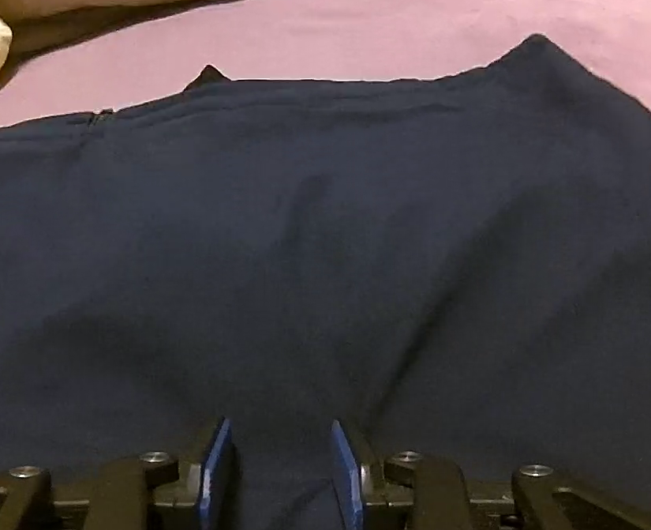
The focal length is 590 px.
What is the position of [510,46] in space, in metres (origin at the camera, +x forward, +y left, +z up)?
(0.411, -0.142, 0.166)

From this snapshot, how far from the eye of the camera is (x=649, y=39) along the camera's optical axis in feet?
1.306

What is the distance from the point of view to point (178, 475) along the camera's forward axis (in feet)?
0.321

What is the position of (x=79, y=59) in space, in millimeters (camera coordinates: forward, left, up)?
(610, 279, 241)

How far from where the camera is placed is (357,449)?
0.109 m

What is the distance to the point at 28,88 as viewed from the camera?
58.4cm

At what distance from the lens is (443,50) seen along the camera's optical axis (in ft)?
1.384

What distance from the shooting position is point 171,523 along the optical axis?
0.090 meters

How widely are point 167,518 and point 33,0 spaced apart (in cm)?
74.7

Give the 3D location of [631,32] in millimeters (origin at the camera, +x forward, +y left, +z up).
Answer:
(408, -252, 190)

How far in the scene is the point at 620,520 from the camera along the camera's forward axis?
2.89 inches

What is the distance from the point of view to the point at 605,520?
0.247 feet

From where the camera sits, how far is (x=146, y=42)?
593 millimetres

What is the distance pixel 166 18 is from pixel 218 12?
0.254 ft
